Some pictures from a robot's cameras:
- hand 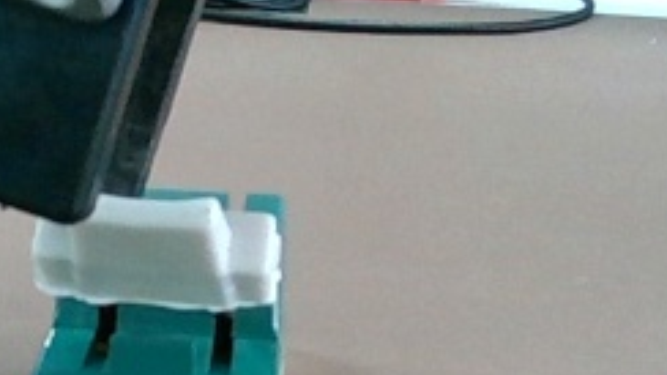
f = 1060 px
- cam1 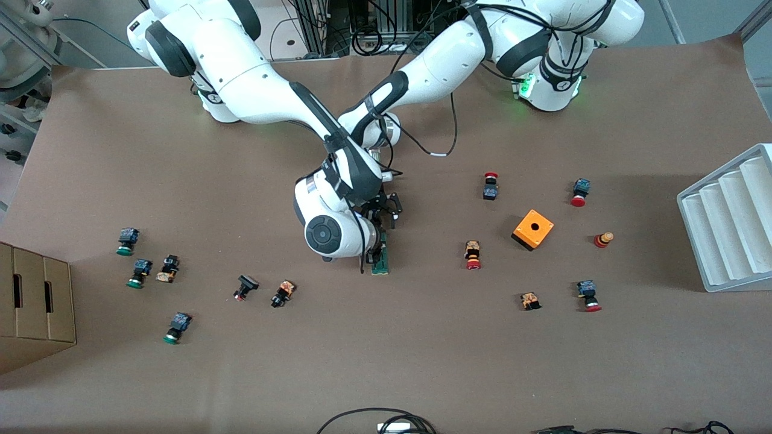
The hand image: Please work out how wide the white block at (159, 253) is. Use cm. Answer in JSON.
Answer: {"answer_cm": 1.9}
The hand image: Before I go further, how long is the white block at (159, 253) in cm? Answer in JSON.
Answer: {"answer_cm": 4.3}
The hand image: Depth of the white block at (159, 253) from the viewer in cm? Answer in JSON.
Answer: {"answer_cm": 17.8}
